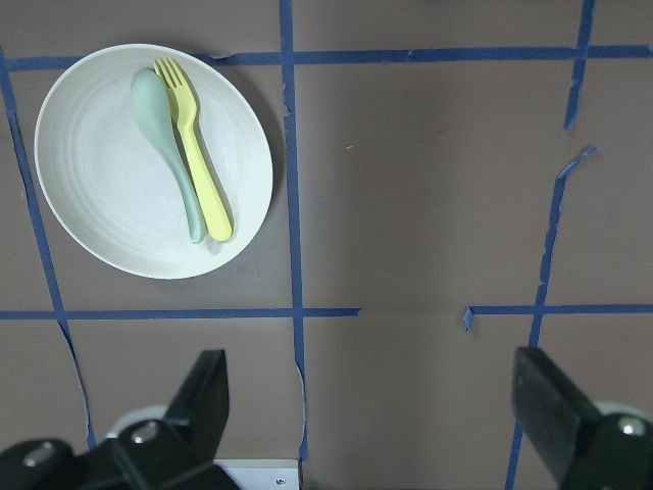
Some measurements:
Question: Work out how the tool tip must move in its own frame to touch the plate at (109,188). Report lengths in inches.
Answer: Left: 8.7 inches, up: 1.2 inches, forward: 11.0 inches.

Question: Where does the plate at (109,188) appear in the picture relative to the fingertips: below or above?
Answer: Above.

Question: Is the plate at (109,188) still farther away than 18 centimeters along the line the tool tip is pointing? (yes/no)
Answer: Yes.

